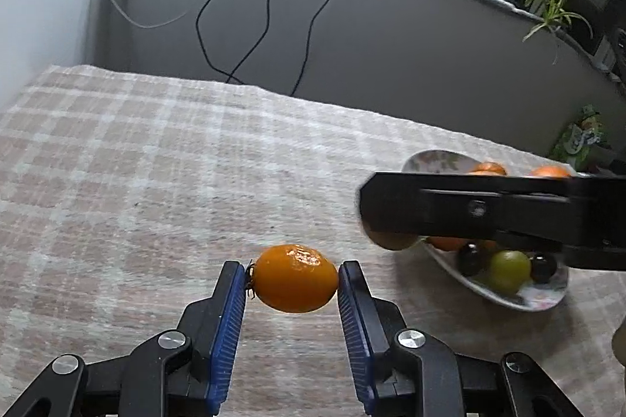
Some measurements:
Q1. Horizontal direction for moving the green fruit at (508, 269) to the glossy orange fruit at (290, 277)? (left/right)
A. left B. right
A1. A

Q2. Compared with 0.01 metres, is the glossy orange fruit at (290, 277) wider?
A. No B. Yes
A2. B

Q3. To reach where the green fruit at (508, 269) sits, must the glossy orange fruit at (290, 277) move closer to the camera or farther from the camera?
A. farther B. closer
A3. A

